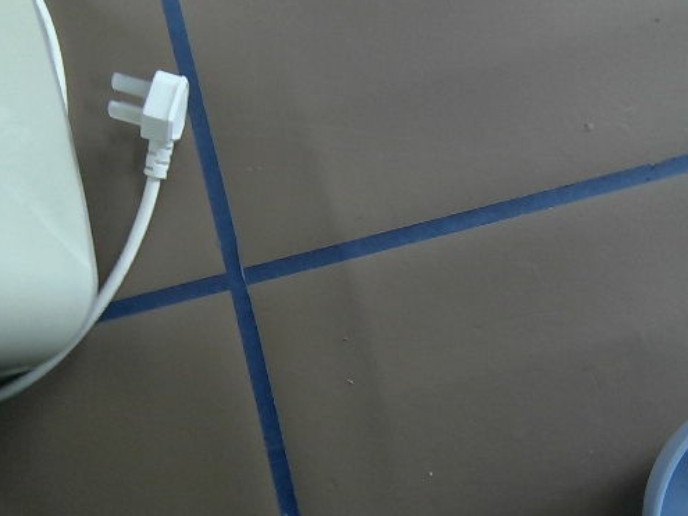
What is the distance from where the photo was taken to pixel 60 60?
37.5 cm

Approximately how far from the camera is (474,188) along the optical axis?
1.152ft

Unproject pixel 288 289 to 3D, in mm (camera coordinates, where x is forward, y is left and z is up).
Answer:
(354, 30, -17)

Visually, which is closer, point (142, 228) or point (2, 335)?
point (2, 335)

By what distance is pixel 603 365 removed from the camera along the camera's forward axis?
33.5 cm

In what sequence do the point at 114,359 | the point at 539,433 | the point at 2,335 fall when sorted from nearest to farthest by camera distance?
the point at 2,335 < the point at 539,433 < the point at 114,359

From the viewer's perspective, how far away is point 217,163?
1.196ft

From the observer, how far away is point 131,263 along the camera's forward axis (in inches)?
14.10

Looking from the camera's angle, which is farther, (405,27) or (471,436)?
(405,27)

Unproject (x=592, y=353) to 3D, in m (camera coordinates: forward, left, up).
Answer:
(0.337, -0.132, -0.051)

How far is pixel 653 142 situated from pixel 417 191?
13.1cm

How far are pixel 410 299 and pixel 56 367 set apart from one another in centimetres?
19.7

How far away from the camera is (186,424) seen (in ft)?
1.15

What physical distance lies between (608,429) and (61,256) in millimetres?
286

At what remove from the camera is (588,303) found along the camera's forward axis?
0.34m

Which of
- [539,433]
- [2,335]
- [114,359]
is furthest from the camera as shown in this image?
[114,359]

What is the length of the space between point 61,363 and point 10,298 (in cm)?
10.2

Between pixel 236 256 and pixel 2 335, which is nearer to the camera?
pixel 2 335

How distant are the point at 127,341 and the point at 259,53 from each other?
0.575ft

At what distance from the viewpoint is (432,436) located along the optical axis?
1.112 ft

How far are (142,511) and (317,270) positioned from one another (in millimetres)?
159

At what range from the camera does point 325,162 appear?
359 millimetres

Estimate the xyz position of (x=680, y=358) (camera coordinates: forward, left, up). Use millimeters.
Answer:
(332, -178, -53)
